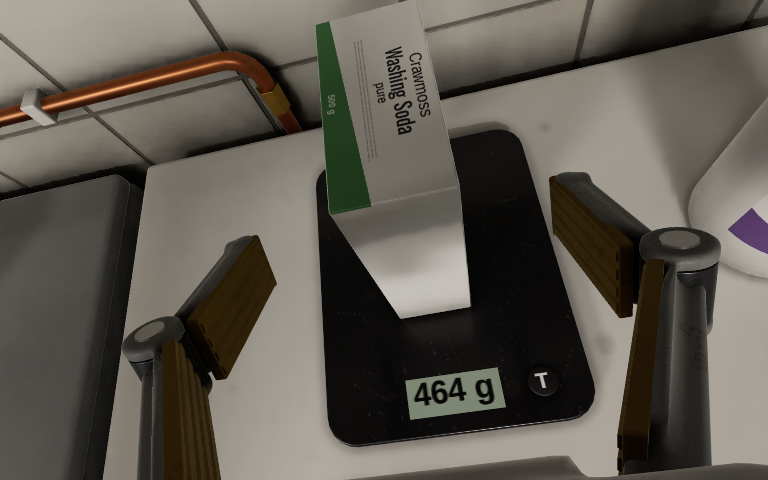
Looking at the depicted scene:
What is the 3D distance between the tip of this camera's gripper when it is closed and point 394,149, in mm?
37

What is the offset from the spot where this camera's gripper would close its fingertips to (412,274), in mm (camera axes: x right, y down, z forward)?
(8, 17, 64)

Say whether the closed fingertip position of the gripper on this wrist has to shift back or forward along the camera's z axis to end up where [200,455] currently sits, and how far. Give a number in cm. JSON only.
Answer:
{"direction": "back", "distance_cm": 7.5}

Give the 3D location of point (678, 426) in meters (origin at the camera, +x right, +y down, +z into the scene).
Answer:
(0.049, 0.031, 0.074)

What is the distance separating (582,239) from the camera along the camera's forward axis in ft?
0.466

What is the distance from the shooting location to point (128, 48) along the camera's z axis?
0.359m

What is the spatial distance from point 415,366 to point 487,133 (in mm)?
191

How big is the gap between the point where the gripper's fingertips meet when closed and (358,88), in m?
0.072

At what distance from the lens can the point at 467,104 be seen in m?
0.398

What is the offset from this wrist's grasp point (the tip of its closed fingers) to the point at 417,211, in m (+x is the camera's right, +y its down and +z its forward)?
(0.006, -0.013, 0.003)

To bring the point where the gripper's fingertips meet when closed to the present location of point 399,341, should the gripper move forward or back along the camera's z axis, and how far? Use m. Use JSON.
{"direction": "forward", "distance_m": 0.133}

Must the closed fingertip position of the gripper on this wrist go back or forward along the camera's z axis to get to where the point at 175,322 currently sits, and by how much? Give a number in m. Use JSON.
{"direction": "back", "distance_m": 0.041}

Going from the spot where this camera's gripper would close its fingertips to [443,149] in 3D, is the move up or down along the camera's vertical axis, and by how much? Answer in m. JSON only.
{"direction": "up", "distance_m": 0.036}

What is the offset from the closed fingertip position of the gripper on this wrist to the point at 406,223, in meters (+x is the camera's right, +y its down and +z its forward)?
(0.002, -0.008, 0.011)

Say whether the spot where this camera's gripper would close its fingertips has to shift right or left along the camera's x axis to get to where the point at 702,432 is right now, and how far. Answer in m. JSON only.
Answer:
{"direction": "right", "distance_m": 0.045}

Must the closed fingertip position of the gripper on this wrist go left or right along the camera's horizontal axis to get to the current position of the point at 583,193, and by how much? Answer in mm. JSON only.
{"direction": "right", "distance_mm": 58}

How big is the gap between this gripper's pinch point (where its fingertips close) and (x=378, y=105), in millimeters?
60

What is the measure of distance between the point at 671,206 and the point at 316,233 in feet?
0.886

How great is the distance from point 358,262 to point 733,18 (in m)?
0.399

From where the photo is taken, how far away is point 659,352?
8.2 cm
